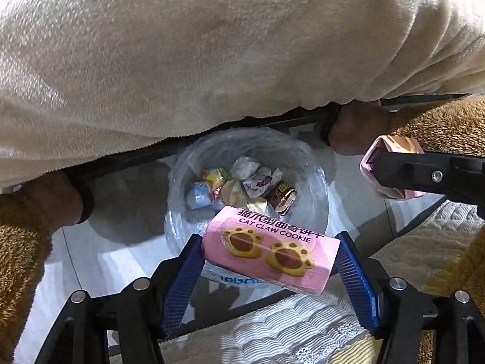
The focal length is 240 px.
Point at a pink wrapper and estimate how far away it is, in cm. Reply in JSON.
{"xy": [249, 244], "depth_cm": 9.9}
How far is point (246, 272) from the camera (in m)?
0.10
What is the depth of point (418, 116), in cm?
28.5
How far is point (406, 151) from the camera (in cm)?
12.3
